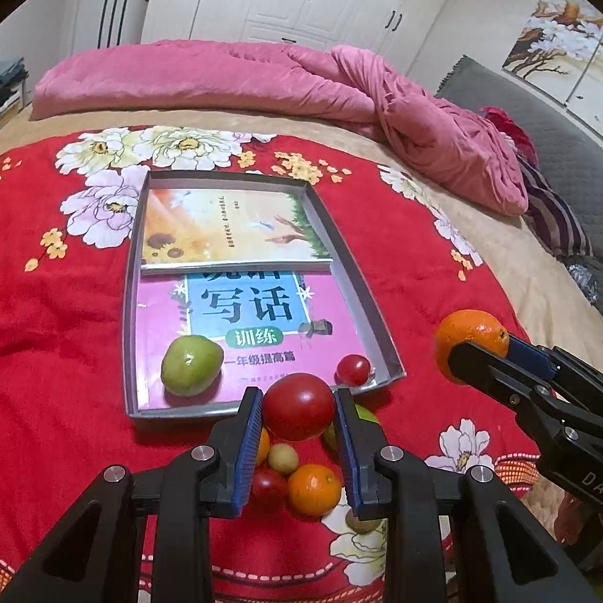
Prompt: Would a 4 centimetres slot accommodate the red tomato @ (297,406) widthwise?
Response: Yes

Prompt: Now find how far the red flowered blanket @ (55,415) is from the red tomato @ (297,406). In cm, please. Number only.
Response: 19.7

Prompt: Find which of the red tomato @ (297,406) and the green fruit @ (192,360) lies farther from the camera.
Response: green fruit

